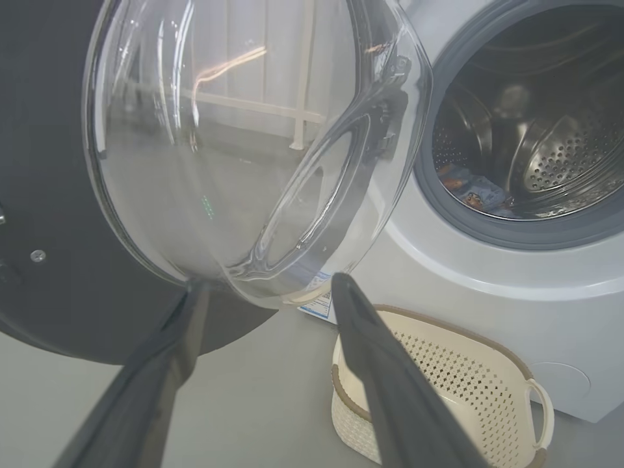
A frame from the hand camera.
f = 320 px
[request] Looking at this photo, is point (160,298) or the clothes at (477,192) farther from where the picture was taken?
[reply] The clothes at (477,192)
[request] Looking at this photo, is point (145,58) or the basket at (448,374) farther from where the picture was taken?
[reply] The basket at (448,374)
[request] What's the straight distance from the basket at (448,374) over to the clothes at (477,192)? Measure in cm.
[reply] Approx. 33.0 cm
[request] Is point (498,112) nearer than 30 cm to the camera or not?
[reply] Nope
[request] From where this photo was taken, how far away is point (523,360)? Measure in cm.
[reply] Approx. 55.4 cm
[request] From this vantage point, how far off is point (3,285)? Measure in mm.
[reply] Approx. 154 mm
